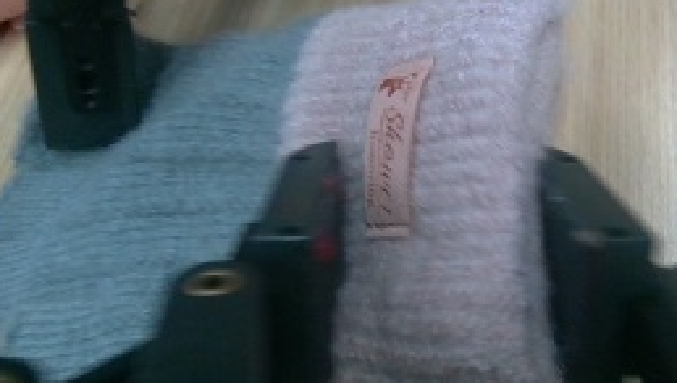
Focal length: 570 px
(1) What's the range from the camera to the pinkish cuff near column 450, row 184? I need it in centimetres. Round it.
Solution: 9
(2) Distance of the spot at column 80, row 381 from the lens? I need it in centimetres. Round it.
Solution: 7
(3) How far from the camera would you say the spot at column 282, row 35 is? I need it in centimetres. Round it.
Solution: 16
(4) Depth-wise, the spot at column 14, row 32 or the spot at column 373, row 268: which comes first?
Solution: spot at column 373, row 268
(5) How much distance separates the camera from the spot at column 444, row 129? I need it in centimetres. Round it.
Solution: 9
